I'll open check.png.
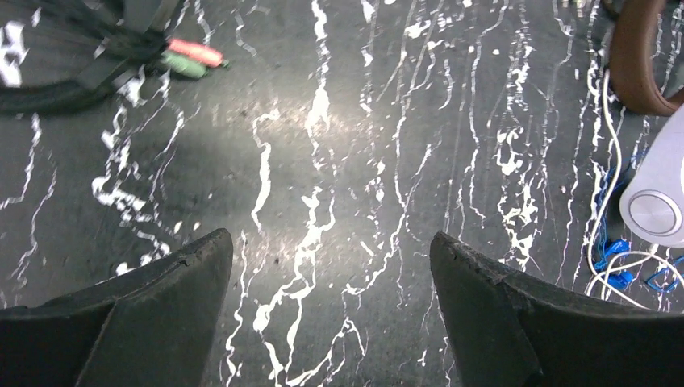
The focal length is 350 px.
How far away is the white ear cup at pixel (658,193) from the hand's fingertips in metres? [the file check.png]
about 0.373 m

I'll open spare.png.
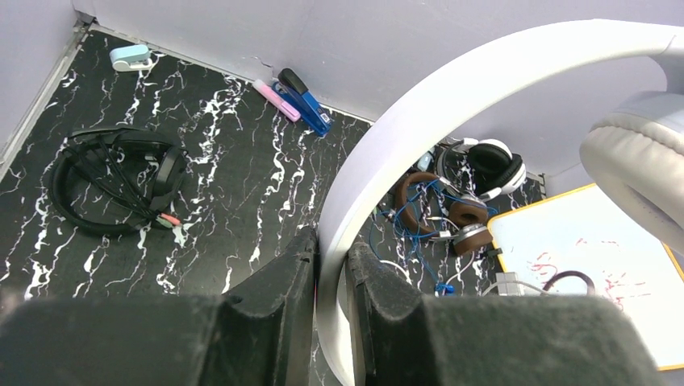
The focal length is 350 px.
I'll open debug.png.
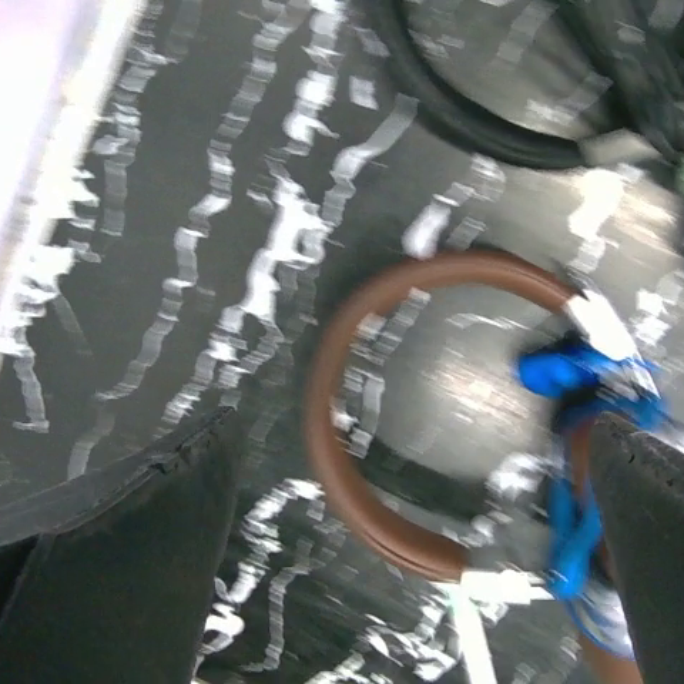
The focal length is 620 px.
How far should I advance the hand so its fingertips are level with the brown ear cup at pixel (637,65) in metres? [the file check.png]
about 0.219 m

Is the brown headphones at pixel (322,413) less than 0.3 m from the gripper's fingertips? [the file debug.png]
yes

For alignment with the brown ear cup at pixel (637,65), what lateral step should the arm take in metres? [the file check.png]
0.284 m to the right

